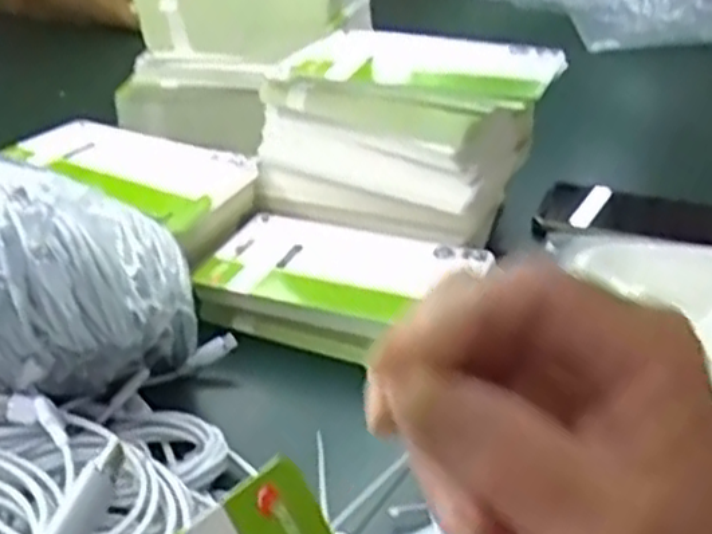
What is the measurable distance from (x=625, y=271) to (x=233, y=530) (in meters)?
0.430

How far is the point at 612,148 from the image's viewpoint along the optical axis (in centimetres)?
113.1

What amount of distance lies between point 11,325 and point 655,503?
1.087 ft

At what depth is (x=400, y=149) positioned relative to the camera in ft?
2.062

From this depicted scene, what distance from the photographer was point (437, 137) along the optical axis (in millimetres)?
605

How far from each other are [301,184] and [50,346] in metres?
0.273

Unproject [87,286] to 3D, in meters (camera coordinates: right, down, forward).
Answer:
(-0.125, 0.009, 0.433)

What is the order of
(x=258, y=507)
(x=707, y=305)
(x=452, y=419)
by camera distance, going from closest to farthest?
(x=452, y=419)
(x=258, y=507)
(x=707, y=305)

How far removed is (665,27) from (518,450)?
37.31 inches

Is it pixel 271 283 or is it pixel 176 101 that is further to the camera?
pixel 176 101

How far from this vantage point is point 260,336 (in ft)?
2.016

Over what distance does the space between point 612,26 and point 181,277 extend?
724 millimetres

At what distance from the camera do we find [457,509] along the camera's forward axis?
0.230 m

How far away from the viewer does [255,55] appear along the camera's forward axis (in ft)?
2.513

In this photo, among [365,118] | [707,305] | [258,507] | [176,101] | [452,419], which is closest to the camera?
[452,419]

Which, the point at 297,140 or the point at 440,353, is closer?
the point at 440,353

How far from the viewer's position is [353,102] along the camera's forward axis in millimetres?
636

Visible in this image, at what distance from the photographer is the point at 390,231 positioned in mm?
666

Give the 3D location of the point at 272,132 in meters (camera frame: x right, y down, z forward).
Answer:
(-0.061, -0.100, 0.680)

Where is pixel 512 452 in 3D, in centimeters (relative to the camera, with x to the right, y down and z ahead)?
(3.7, 4.4, 21.9)

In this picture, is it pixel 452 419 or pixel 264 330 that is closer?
pixel 452 419

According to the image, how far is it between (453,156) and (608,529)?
0.412 m

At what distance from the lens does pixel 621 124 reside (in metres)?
1.101
